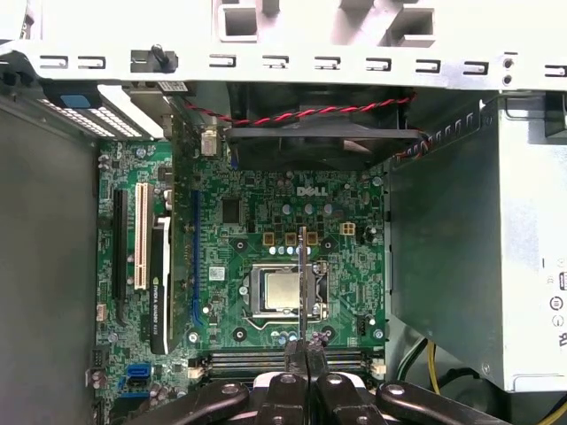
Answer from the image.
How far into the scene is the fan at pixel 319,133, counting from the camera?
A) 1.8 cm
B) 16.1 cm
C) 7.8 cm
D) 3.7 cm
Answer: B
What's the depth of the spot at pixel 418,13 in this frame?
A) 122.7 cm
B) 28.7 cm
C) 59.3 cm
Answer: B
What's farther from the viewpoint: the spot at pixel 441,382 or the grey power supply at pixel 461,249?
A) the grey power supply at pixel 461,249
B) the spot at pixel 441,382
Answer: B
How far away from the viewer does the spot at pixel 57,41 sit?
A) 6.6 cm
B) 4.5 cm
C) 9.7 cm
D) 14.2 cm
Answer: D
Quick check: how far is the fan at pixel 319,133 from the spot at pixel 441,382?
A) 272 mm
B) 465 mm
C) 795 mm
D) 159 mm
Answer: A
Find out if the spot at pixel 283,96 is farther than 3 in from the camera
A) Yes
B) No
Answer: A
